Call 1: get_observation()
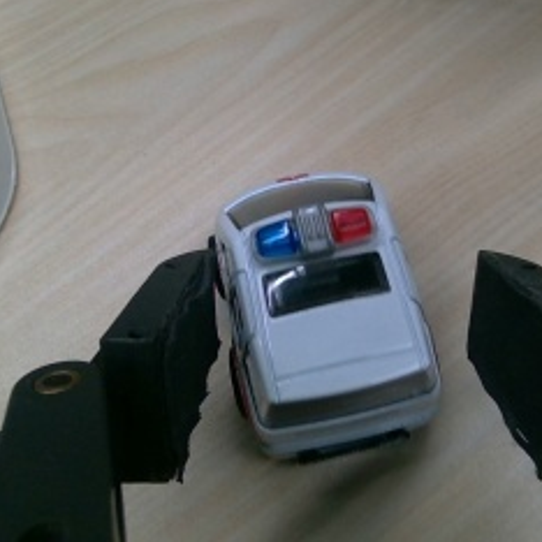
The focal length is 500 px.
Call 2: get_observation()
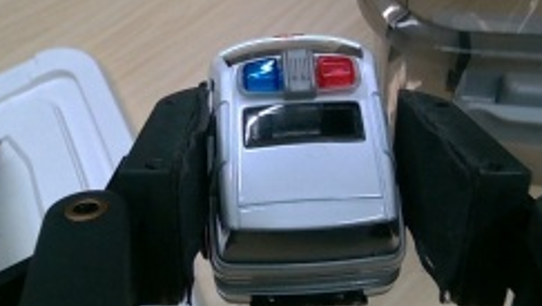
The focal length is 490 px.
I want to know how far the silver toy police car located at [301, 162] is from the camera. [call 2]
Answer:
9.0 centimetres
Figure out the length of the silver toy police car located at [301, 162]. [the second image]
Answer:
5.3 centimetres
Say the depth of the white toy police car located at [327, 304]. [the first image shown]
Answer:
10.2 centimetres
